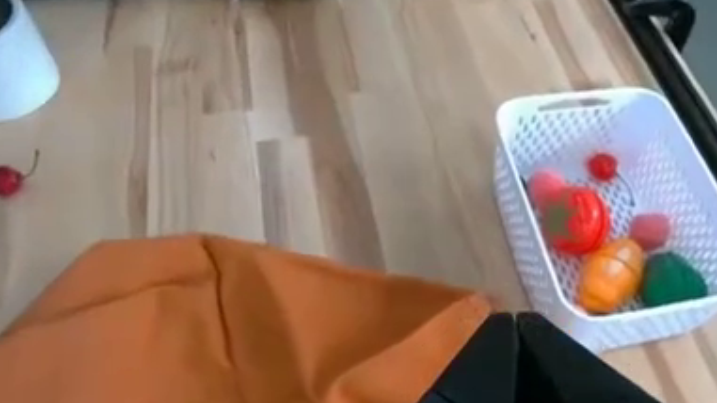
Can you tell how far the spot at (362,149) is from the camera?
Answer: 0.550 m
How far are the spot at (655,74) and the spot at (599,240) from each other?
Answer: 0.266 m
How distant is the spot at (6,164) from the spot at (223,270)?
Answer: 0.220 m
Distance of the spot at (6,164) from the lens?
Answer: 0.546 m
